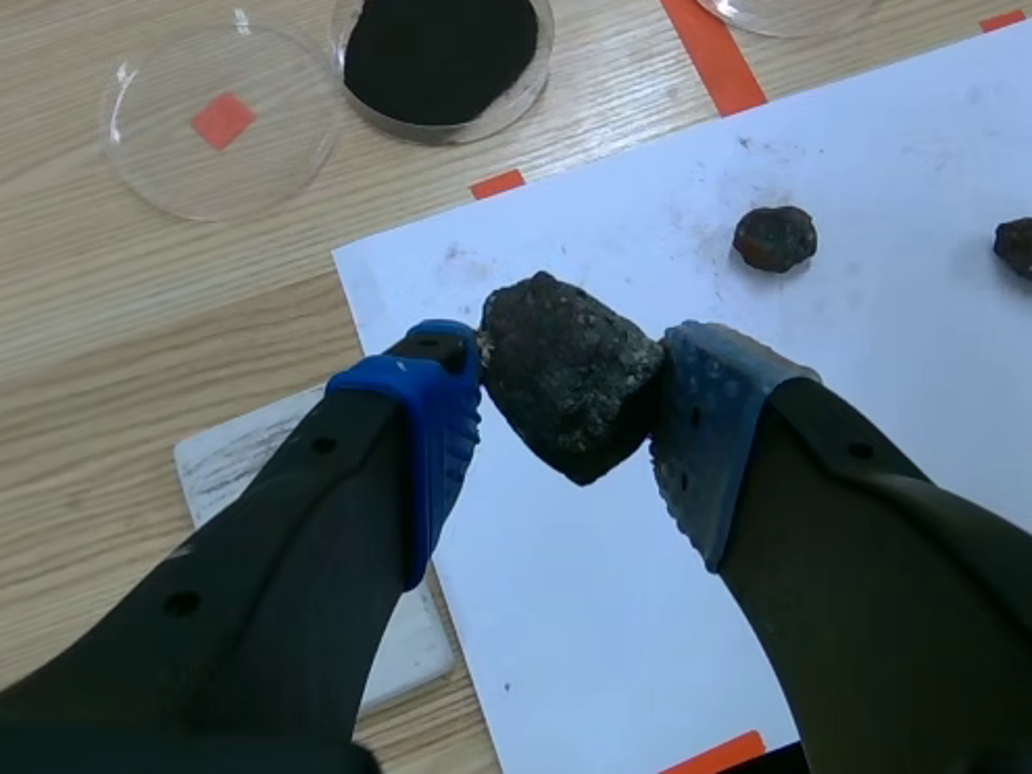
Query: How far does the lumpy mineral lie from the point of view of this shot? Use inches.
Result: Approximately 5.5 inches.
Query: Is the empty dish small enough across to fit a 6 inches opening?
Result: yes
